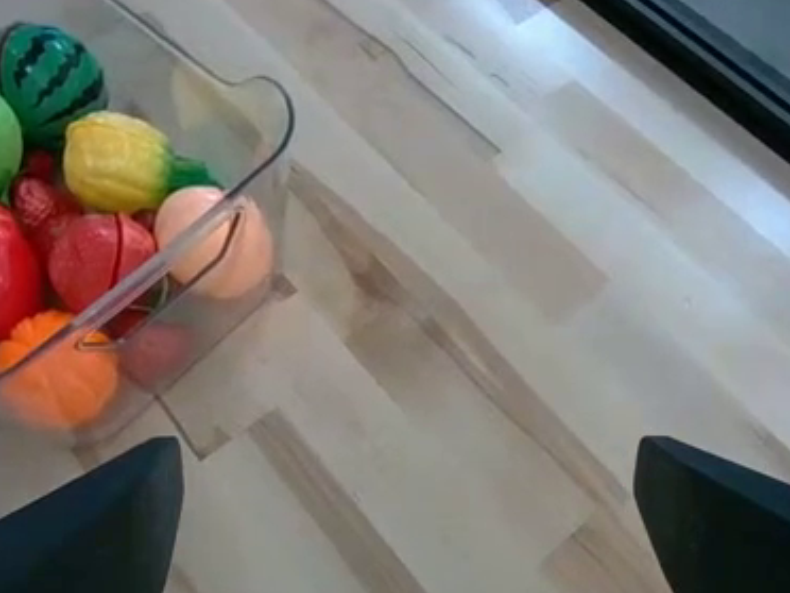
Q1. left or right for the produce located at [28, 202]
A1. Should be left.

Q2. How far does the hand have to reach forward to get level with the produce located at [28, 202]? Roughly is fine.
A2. It's 24 cm.

